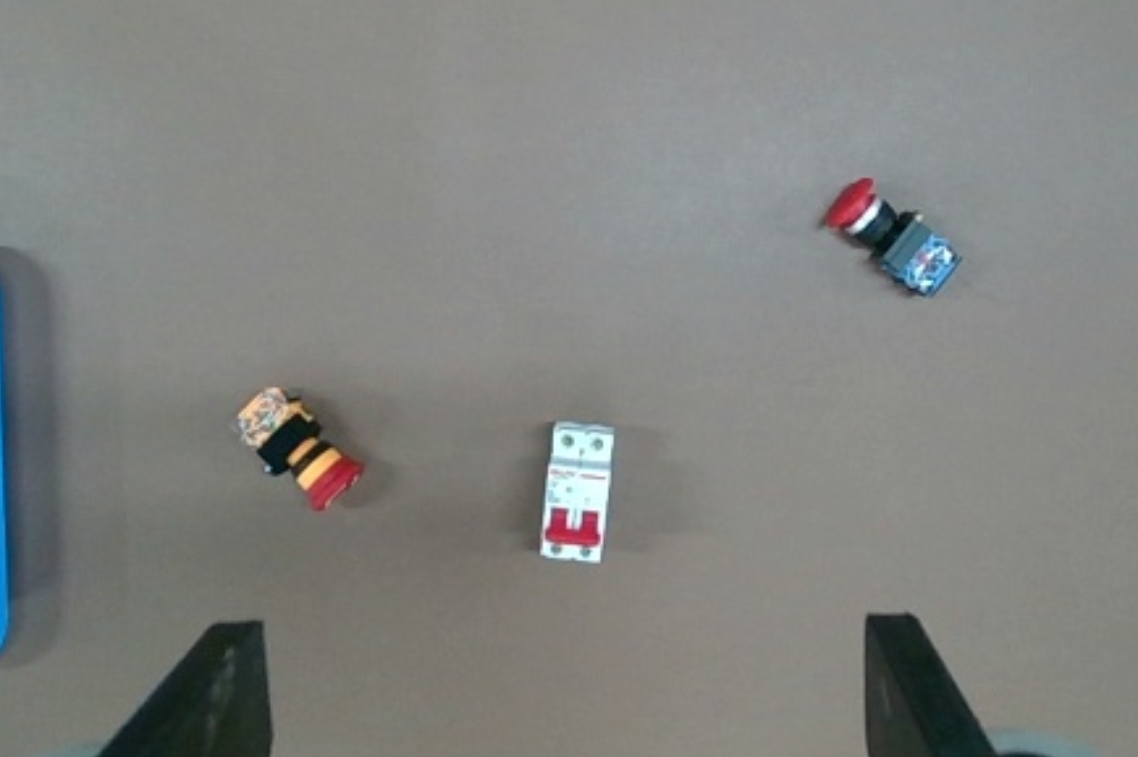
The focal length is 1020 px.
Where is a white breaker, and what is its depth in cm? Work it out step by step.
Position in the image: (583, 446)
Edges: (571, 558), (585, 425)
Apparent span = √((585 − 571)² + (558 − 425)²) = 134 px
Physical span ≈ 7.6 cm
Depth = focal length × physical span ÷ apparent span = 1020 × 7.6 ÷ 134 = 57.9 cm
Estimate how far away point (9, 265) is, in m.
0.630
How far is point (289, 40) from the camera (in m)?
0.632
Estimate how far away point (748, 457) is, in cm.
64.1
